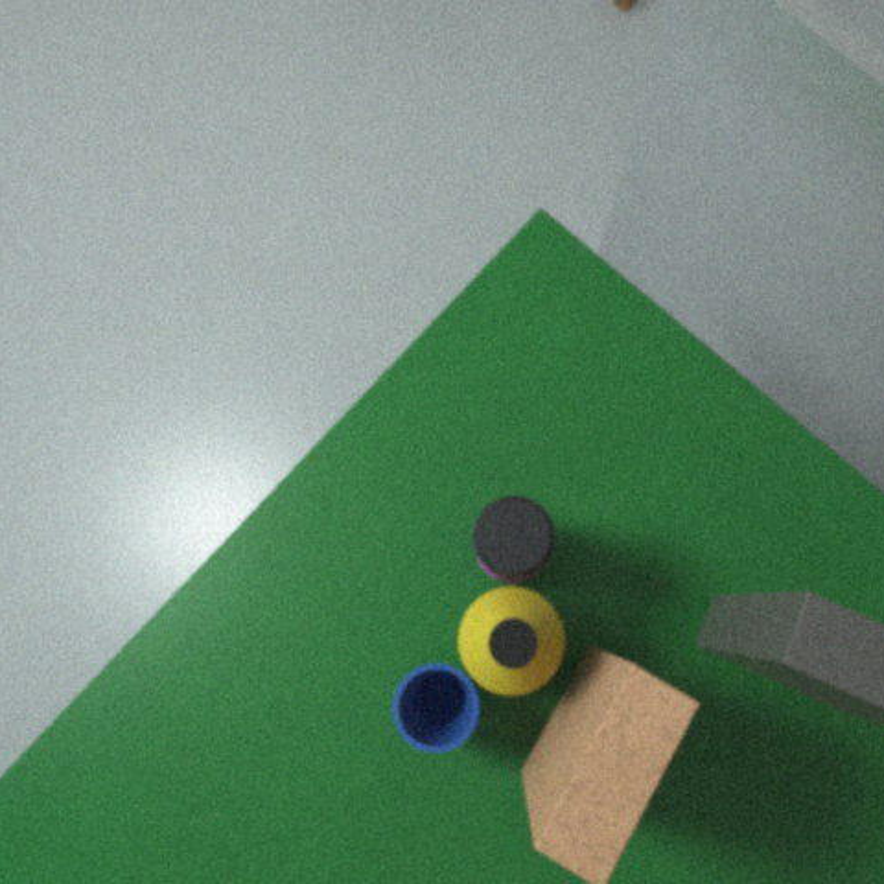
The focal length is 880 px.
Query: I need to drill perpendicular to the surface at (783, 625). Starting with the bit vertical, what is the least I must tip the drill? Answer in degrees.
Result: 90
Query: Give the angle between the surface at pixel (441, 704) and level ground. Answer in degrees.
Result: 0
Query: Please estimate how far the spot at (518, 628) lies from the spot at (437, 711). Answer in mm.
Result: 170
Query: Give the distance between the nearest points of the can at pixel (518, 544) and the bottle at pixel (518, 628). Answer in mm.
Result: 5
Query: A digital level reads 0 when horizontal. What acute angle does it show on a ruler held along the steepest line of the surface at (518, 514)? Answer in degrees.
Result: 0
